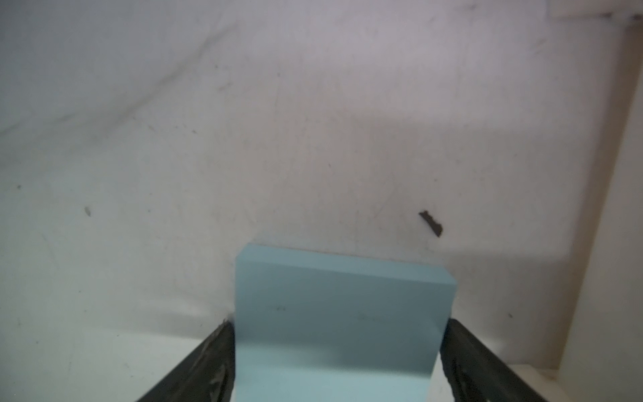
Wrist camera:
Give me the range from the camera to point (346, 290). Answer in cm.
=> About 7.5 centimeters from the camera.
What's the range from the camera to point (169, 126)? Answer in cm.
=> I'd say 7.1 centimeters.
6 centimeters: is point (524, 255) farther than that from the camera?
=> yep
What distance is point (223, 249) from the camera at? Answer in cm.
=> Around 8.3 centimeters.
